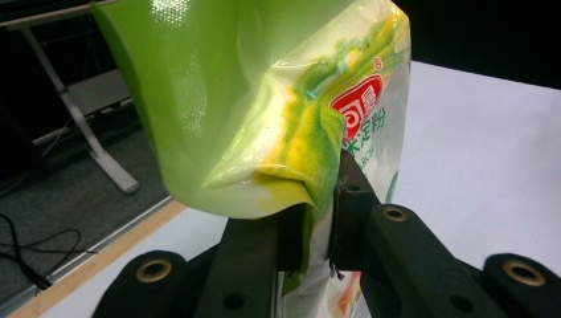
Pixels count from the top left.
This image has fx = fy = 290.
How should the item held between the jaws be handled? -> It should be held firmly but gently, as its thin, flexible packaging could crease further or tear.
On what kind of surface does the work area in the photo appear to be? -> A plain white tabletop
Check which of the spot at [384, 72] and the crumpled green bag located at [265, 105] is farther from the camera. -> the spot at [384, 72]
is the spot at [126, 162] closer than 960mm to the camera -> no
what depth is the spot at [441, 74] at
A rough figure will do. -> 569mm
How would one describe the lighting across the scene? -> The lighting is uneven, with the tabletop brightly lit while parts of the background are very dark.
